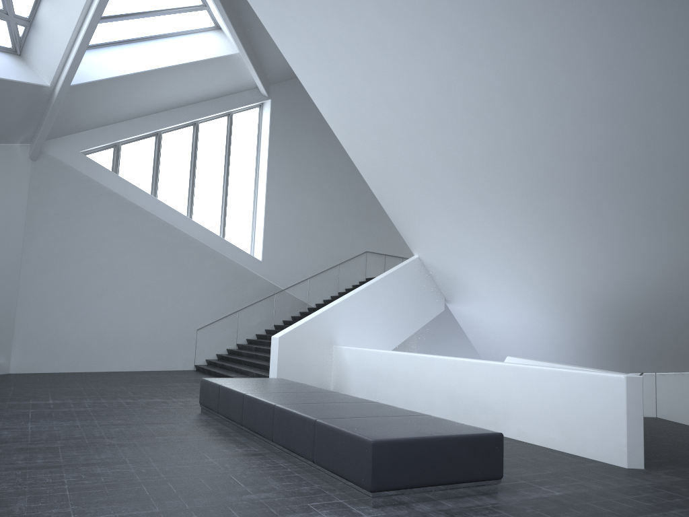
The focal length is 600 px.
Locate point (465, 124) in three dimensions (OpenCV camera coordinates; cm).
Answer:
(208, -231, 1030)

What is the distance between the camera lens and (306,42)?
12295 mm

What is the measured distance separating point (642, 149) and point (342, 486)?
5639mm

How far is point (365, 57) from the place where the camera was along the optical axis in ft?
36.2

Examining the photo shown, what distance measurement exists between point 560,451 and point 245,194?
1549 centimetres

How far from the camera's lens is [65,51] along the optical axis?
13680mm

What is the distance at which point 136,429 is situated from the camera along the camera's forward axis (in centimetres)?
822

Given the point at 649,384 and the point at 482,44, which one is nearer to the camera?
the point at 482,44

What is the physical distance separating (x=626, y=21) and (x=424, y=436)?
15.9 ft

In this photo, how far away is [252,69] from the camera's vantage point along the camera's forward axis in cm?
1905

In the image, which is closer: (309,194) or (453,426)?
(453,426)

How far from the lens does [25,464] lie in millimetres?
6079

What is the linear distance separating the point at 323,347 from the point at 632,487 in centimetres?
859

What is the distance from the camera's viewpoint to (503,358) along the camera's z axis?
1915cm

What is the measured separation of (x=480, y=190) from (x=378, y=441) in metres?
7.57

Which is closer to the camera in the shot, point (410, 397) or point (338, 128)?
point (410, 397)

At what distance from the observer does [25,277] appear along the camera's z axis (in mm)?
15583

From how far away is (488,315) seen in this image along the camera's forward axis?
1701cm

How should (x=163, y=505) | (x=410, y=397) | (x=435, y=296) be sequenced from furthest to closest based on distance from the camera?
(x=435, y=296) → (x=410, y=397) → (x=163, y=505)

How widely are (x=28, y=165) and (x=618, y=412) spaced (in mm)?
15015

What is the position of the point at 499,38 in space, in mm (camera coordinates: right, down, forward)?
(2089, -2969, 8038)

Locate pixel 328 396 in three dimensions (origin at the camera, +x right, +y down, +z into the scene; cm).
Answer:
(-23, 190, 826)

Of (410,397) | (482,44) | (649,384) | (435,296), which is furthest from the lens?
(435,296)
